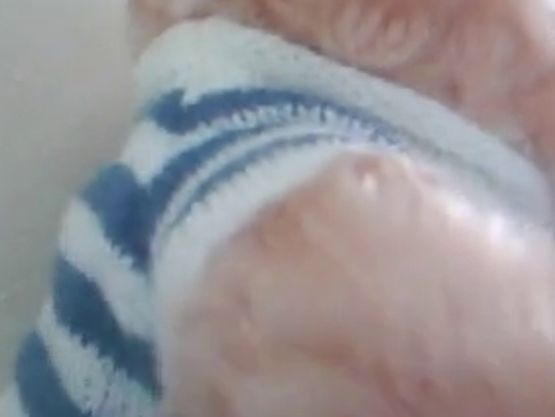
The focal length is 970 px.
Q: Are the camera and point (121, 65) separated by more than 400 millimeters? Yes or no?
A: no
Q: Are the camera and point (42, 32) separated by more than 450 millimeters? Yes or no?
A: no
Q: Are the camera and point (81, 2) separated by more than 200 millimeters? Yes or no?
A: yes
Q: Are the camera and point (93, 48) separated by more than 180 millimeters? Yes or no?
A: yes
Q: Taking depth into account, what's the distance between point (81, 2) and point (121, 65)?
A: 20 millimeters
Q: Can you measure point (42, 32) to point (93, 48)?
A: 15 millimeters
